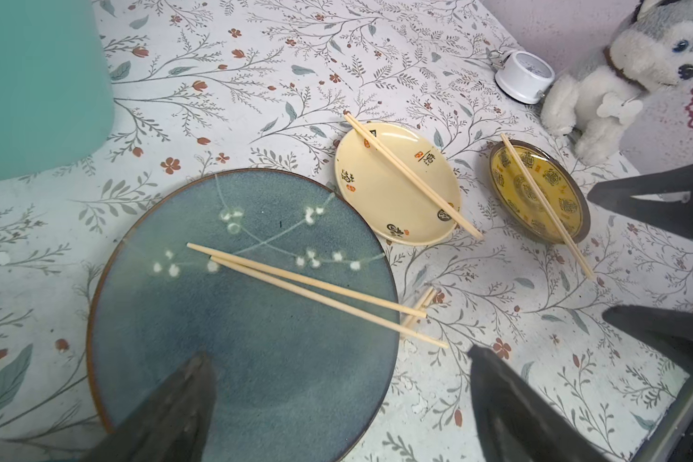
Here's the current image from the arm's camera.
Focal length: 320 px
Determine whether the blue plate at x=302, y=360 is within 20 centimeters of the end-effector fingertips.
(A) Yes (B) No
(A)
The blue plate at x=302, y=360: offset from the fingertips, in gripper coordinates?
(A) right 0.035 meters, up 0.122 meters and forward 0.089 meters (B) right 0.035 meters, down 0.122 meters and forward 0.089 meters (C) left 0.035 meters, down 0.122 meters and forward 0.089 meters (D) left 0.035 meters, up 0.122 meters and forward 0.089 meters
(C)
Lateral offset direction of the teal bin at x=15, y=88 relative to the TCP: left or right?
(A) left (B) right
(A)
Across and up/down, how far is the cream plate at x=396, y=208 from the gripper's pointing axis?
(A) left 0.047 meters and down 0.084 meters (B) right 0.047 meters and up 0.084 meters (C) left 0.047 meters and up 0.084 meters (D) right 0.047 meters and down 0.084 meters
(D)
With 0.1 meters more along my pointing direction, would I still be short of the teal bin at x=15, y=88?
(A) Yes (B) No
(A)
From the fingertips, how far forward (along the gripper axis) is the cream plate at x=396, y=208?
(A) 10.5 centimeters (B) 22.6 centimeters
(B)
